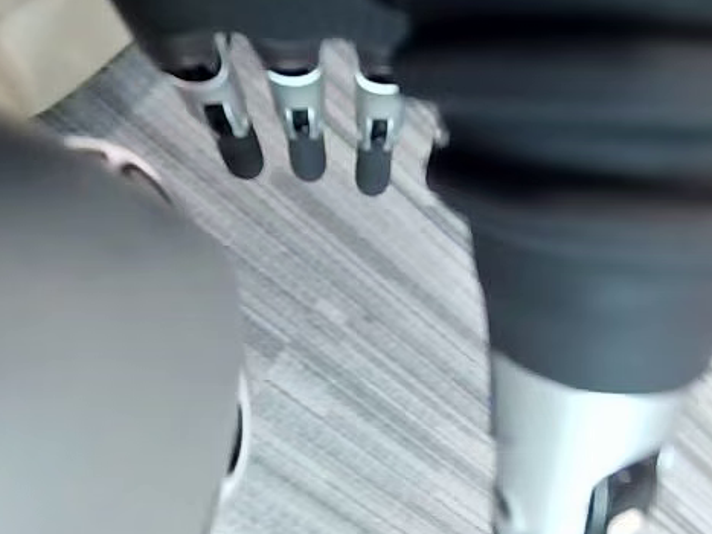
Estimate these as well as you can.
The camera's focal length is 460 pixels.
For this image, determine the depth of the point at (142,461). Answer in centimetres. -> 10.9 cm.
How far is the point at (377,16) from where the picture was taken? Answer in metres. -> Depth: 0.060 m.
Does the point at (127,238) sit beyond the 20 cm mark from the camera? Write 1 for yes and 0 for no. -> 0
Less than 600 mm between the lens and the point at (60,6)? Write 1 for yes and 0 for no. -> 1
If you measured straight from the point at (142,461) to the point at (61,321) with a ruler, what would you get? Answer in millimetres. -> Close to 37 mm.
